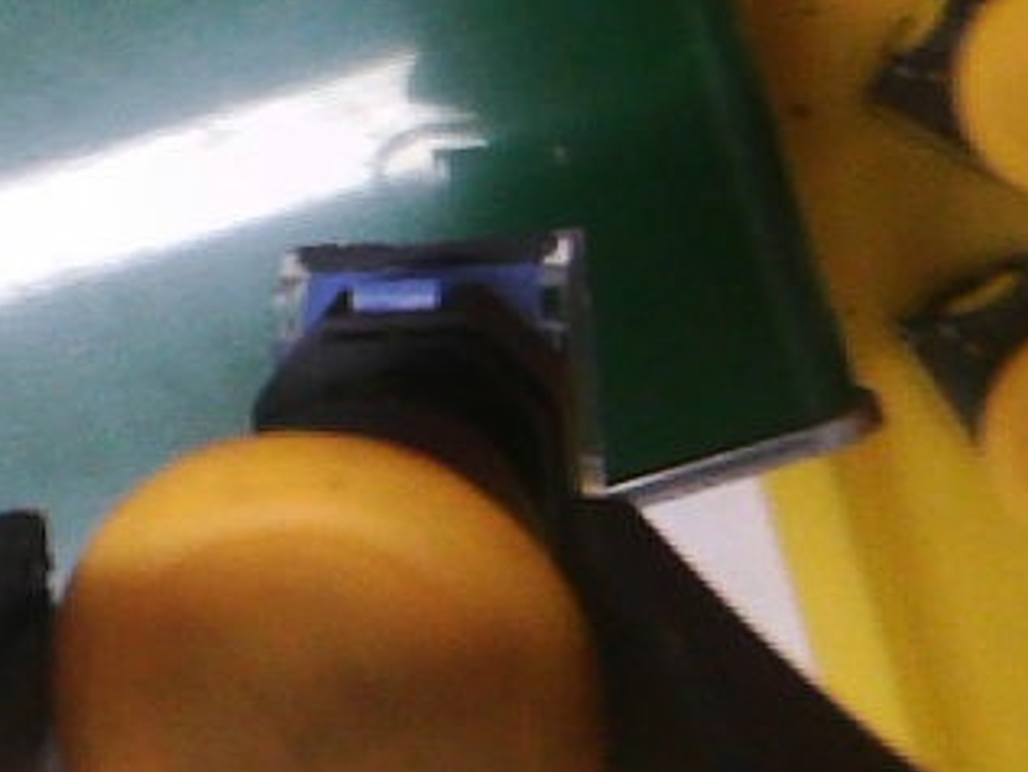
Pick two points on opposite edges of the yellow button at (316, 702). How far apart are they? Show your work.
Physical size ≈ 3.4 cm
Edges: (56, 702), (598, 702)
Apparent size = 598 - 56 = 542 px
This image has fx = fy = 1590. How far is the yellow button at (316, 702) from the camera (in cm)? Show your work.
Distance = focal length · physical size / apparent size = 1590 · 3.4 / 542 = 10.0 cm
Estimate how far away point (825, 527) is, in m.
0.30
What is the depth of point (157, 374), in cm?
27.5
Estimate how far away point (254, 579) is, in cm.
9.7
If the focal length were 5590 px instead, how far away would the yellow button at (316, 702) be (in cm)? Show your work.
Distance = focal length · physical size / apparent size = 5590 · 3.4 / 542 = 35.1 cm
